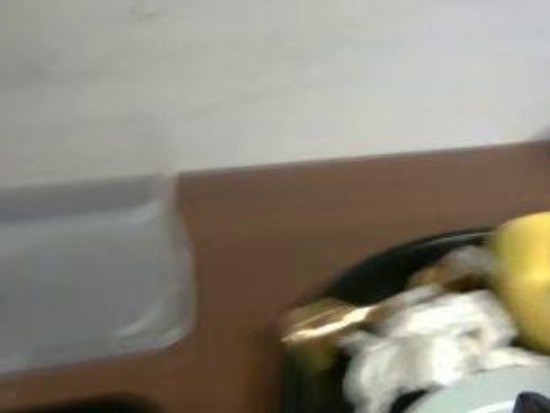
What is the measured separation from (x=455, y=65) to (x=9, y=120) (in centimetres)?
47.6

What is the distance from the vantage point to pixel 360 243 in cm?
48.2

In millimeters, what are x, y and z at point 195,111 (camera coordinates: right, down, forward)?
(-86, -101, 603)

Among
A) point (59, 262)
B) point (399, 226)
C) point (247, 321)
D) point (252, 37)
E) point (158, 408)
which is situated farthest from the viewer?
point (252, 37)

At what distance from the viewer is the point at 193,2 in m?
0.555

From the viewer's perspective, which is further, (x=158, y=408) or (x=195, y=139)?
(x=195, y=139)

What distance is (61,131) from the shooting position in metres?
0.592

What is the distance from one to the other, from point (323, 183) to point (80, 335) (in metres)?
0.306

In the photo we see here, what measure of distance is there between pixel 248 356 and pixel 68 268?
0.588ft

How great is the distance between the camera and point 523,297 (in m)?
0.352

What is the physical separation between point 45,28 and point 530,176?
50.7 centimetres

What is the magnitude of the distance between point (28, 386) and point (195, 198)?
27.0 cm

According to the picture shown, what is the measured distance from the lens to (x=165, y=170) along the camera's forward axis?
2.055 feet

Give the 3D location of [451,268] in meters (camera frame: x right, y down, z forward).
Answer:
(0.123, 0.043, 0.400)

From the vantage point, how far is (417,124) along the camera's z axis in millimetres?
644

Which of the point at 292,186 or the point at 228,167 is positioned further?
the point at 228,167

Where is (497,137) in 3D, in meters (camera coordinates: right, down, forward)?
(0.253, -0.078, 0.665)

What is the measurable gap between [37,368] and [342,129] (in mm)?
411

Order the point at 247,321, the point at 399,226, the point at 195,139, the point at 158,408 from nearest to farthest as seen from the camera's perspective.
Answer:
1. the point at 158,408
2. the point at 247,321
3. the point at 399,226
4. the point at 195,139

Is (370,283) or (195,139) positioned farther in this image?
(195,139)

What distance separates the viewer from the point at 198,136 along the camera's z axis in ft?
2.019

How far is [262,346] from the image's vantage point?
1.217 ft

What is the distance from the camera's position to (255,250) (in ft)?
1.565
